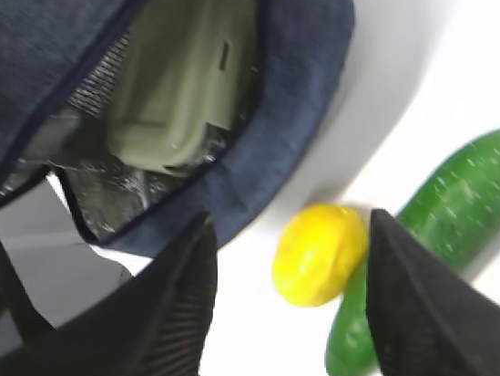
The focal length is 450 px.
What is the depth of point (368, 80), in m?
0.30
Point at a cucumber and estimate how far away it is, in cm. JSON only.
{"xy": [454, 209], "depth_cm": 21.4}
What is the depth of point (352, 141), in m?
0.30
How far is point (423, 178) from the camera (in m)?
0.27
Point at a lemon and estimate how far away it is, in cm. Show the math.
Location: (319, 254)
Endpoints: (307, 306), (332, 205)
Size in the image = √((332 − 307)² + (306 − 205)²) = 104 px
Real size ≈ 6.1 cm
Distance = focal length × real size ÷ size in the image = 450 × 6.1 ÷ 104 = 26.4 cm
